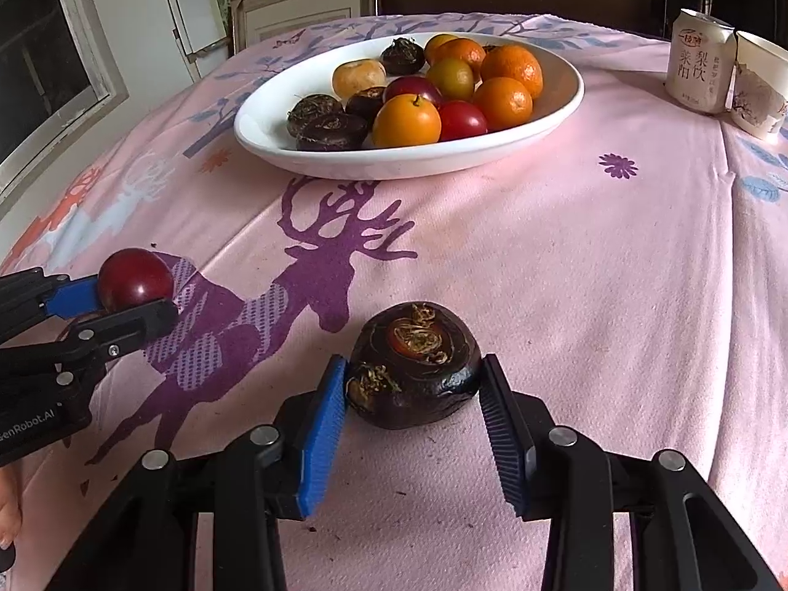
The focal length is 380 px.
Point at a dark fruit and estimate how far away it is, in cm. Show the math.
Position in the image: (414, 361)
Edges: (349, 365), (479, 365)
Apparent size = 479 − 349 = 130 px
Actual size ≈ 4.0 cm
Distance = focal length × actual size ÷ apparent size = 380 × 4.0 ÷ 130 = 11.7 cm
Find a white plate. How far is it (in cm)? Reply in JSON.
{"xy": [260, 120], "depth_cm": 25.9}
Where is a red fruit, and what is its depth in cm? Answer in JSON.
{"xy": [134, 275], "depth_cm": 13.5}
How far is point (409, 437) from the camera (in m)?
0.12
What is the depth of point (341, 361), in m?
0.12
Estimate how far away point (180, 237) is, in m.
0.22
